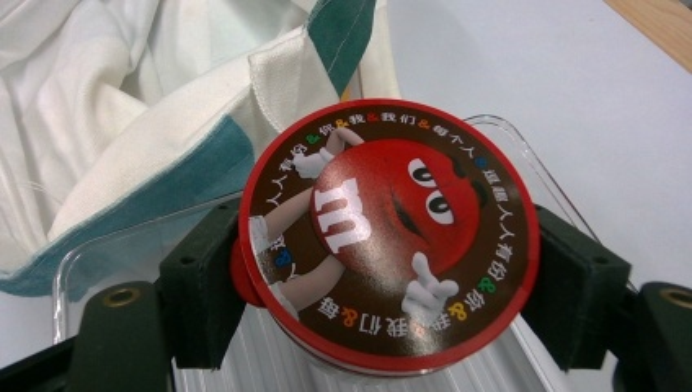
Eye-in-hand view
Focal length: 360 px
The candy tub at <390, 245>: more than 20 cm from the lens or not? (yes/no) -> No.
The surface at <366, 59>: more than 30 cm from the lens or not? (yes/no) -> No.
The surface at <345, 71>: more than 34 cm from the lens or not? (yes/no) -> No.
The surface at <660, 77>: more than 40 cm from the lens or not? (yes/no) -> No.
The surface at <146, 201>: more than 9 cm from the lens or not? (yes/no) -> Yes.
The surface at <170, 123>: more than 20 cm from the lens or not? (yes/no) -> No.
